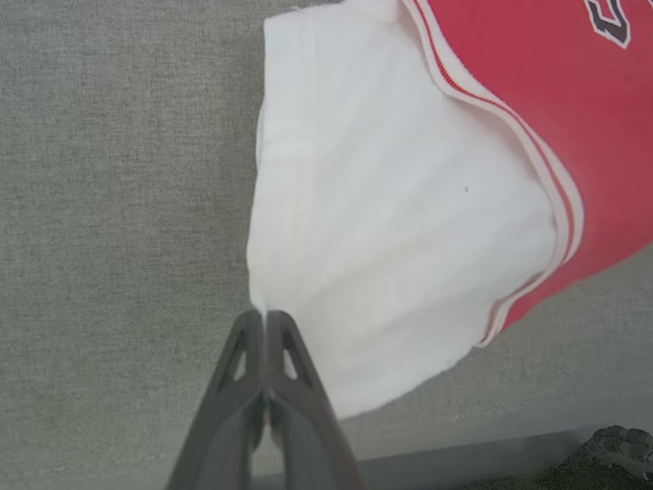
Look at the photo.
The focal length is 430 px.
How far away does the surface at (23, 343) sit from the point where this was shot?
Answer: Approximately 15.4 centimetres
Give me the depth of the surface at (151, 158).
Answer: Approximately 16.3 centimetres
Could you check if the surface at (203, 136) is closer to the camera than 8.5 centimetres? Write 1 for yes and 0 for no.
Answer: 0
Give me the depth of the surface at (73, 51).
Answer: Approximately 15.7 centimetres
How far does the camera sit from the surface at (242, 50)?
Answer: Approximately 17.3 centimetres
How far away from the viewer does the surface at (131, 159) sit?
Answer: Approximately 16.1 centimetres
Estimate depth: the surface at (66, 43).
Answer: Approximately 15.6 centimetres
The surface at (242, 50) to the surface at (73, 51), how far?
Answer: Approximately 6.7 centimetres
